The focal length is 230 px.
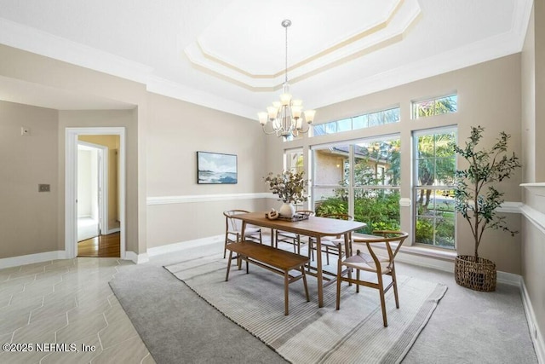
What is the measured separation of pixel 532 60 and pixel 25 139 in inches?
255

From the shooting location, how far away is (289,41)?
320 cm

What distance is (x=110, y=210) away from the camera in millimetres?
5754

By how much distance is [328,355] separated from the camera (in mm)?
1680

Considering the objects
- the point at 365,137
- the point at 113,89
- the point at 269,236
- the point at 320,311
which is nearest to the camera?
the point at 320,311

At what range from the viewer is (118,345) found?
181cm

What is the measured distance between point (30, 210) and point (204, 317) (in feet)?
11.6

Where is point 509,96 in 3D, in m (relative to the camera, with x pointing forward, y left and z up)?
(2.83, -2.91, 1.04)

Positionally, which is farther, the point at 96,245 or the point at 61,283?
the point at 96,245

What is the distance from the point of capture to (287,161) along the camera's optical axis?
5.59 m

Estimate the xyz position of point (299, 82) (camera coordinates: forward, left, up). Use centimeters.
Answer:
(421, -49, 182)

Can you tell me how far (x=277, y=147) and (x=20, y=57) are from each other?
14.1 ft

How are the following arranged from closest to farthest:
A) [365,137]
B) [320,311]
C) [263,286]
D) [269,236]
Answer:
[320,311] < [263,286] < [365,137] < [269,236]

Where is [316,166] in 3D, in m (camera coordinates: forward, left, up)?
(5.11, -0.97, 0.34)

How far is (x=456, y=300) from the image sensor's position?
245cm

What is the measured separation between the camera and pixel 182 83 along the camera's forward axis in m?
4.21

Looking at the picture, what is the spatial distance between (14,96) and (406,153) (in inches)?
227

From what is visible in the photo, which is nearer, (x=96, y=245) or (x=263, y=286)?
(x=263, y=286)

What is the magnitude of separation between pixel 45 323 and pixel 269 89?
14.5ft

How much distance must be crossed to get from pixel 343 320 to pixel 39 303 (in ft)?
10.1

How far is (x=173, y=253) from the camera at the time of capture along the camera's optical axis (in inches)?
160

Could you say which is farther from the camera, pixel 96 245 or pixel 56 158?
pixel 96 245

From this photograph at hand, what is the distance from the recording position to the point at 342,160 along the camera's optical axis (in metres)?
4.66
